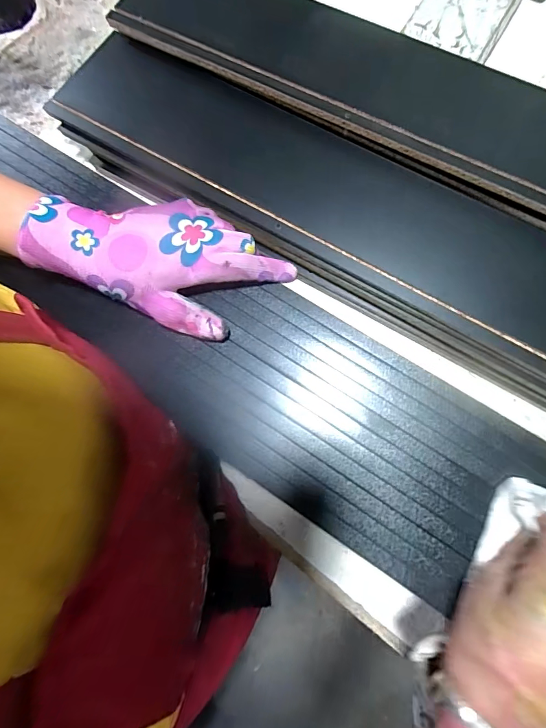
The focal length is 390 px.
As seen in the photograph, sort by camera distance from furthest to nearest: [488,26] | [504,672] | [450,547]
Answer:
[488,26] → [450,547] → [504,672]

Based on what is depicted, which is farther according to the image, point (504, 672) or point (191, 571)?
point (191, 571)

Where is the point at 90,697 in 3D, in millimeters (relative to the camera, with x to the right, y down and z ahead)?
(-69, 129, 202)

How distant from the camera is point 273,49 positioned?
0.38 m

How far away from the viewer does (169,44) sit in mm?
400

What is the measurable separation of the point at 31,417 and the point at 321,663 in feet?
4.31

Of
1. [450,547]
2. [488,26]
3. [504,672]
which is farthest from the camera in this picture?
[488,26]

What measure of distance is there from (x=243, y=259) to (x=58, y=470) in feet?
0.55

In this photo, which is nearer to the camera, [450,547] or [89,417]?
[89,417]

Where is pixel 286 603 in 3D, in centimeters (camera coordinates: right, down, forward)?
(6.5, 64.4, 126.9)

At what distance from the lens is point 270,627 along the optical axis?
1.26 m

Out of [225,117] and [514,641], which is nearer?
[514,641]

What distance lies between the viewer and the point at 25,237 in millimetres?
289

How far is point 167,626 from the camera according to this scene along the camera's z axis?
251mm

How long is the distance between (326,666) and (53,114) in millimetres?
1417

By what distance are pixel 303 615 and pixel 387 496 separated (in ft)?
3.74

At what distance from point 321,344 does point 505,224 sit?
231mm

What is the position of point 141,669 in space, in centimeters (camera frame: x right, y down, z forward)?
(-5.6, 13.5, 22.5)

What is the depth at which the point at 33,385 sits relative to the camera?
217 millimetres

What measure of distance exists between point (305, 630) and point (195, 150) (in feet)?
4.22

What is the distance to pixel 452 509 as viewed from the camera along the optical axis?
27.8 cm

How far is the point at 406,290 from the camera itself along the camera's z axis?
1.157 ft

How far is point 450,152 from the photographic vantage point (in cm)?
32.7
